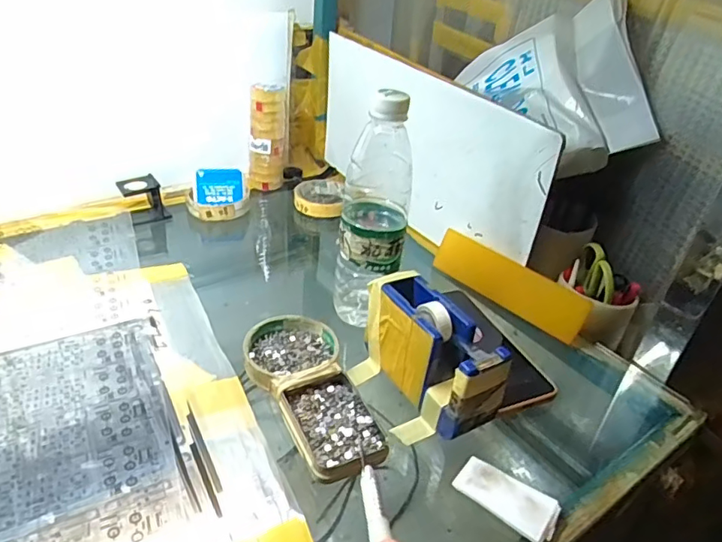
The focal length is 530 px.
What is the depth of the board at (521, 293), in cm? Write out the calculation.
Endpoints: (438, 248), (583, 325)
Physical span ≈ 18.6 cm
Apparent span = √((583 − 438)² + (325 − 248)²) = 164 px
Distance = focal length × physical span / apparent span = 530 × 18.6 / 164 = 60.1 cm
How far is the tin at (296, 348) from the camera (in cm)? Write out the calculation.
Endpoints: (245, 372), (334, 332)
Physical span ≈ 8.8 cm
Apparent span = √((334 − 245)² + (372 − 332)²) = 98 px
Distance = focal length × physical span / apparent span = 530 × 8.8 / 98 = 47.6 cm
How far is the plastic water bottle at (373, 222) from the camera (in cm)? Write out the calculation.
Endpoints: (388, 88), (361, 328)
Physical span ≈ 22.8 cm
Apparent span = √((388 − 361)² + (328 − 88)²) = 242 px
Distance = focal length × physical span / apparent span = 530 × 22.8 / 242 = 49.9 cm
